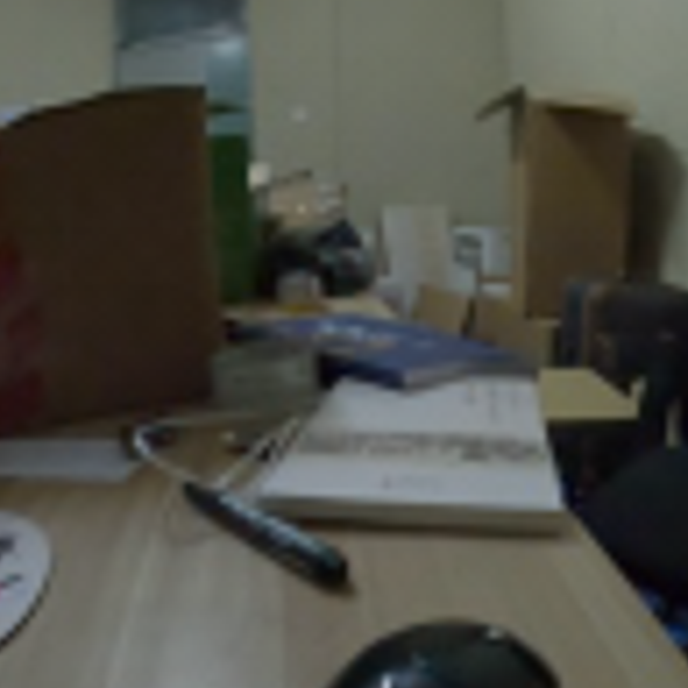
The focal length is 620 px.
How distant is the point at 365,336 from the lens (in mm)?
704

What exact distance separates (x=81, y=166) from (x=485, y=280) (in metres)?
2.724

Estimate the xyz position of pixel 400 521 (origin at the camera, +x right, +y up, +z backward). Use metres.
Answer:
(0.033, -0.100, -0.344)

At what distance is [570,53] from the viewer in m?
2.727

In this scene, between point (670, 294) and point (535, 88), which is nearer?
point (670, 294)

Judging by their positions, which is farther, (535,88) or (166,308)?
(535,88)

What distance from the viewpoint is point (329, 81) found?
150.40 inches

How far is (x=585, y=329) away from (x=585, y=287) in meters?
0.129

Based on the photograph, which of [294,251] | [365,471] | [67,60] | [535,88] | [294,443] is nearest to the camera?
[365,471]

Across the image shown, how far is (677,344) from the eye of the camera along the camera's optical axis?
1.141m

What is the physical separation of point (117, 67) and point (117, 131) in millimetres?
3906

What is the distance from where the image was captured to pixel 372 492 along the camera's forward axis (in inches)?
13.94

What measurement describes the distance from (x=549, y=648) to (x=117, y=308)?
49.3 centimetres

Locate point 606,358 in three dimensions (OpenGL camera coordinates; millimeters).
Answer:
(750, -9, -1687)

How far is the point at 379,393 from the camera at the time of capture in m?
0.540

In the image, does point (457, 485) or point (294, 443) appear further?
point (294, 443)

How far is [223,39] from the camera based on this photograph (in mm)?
3745

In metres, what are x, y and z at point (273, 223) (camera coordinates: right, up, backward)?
(-0.151, 0.267, -1.328)

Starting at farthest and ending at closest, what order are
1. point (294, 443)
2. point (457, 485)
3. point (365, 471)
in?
point (294, 443), point (365, 471), point (457, 485)

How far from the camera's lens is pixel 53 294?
0.558 meters

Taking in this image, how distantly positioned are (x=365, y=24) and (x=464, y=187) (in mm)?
1312

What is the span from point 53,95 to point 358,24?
208.7 cm

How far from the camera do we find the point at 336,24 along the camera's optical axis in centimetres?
373.9
